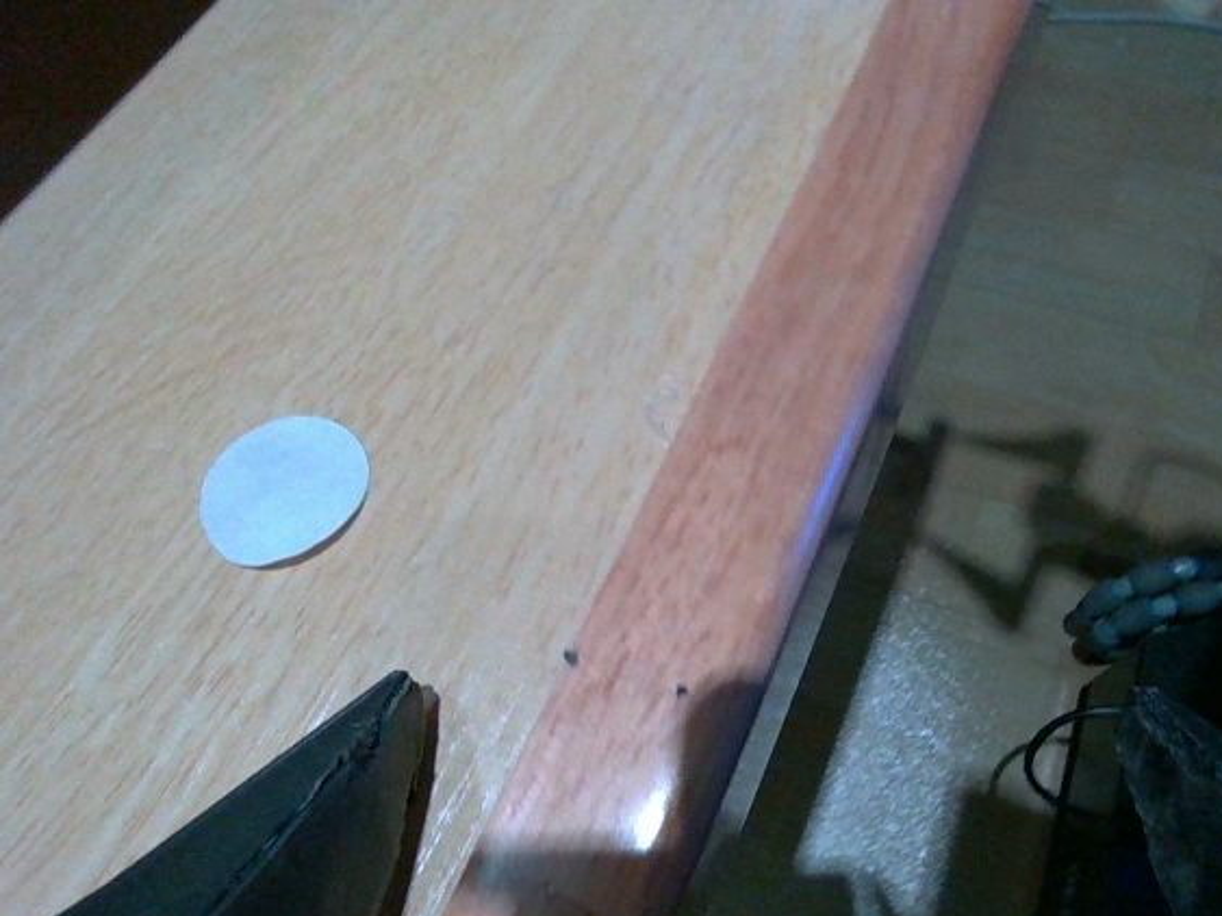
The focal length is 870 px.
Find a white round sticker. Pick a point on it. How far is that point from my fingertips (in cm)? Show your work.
Where the fingertips would meet: at (769, 716), depth ≈ 10.2 cm
White round sticker: at (283, 491), depth ≈ 12.6 cm
Forward = object depth - fingertip depth = 12.6 - 10.2 = 2.4 cm
Right of the fingertips ≈ -6.9 cm
Down from the fingertips ≈ -2.7 cm
Straight-line distance = sqrt(forward^2 + right^2 + down^2) = sqrt(2.4^2 + (-6.9)^2 + (-2.7)^2) = 7.8 cm
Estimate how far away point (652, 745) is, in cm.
9.9
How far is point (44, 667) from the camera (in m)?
0.117
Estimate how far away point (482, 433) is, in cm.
13.0
